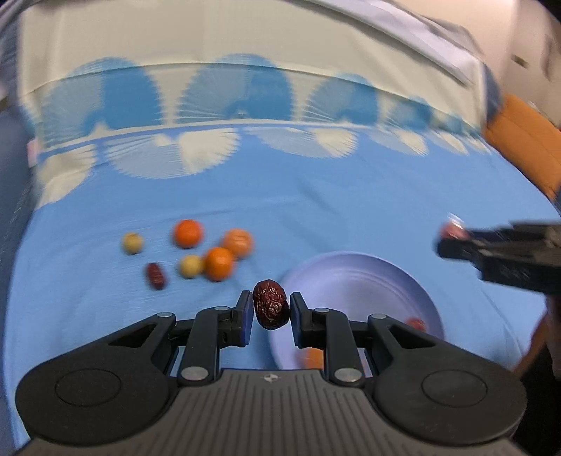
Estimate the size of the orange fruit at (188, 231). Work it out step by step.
Physical size ≈ 3.5 cm
Edges: (188, 219), (188, 247)
Apparent size = 247 − 219 = 28 px
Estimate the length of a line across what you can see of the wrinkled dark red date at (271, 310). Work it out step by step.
Physical size ≈ 3.0 cm
Edges: (263, 280), (277, 328)
Apparent size = √((277 − 263)² + (328 − 280)²) = 50 px
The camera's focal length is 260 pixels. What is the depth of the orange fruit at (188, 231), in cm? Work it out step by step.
Depth = focal length × physical size ÷ apparent size = 260 × 3.5 ÷ 28 = 32.5 cm
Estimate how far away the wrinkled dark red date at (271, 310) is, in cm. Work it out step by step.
Depth = focal length × physical size ÷ apparent size = 260 × 3.0 ÷ 50 = 15.6 cm
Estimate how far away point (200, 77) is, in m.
0.45
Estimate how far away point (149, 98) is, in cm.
42.4
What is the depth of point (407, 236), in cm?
38.2
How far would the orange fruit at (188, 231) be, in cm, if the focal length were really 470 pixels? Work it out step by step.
Depth = focal length × physical size ÷ apparent size = 470 × 3.5 ÷ 28 = 58.8 cm
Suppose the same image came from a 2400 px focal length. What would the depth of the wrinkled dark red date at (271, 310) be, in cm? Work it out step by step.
Depth = focal length × physical size ÷ apparent size = 2400 × 3.0 ÷ 50 = 144.0 cm
